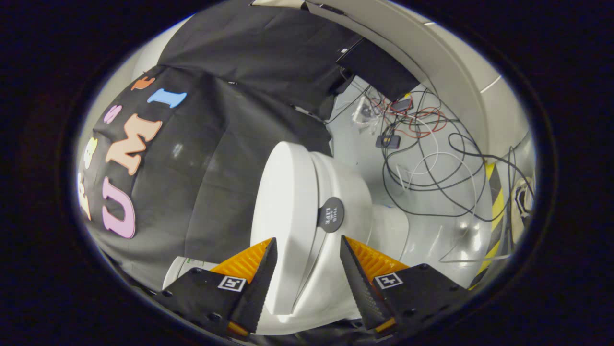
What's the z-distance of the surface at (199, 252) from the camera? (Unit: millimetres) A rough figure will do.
About 452 millimeters.
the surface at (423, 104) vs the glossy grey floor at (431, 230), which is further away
The surface at (423, 104) is further away.
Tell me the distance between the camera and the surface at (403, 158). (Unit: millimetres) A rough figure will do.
454 millimeters, roughly.
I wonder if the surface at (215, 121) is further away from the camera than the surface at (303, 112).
No
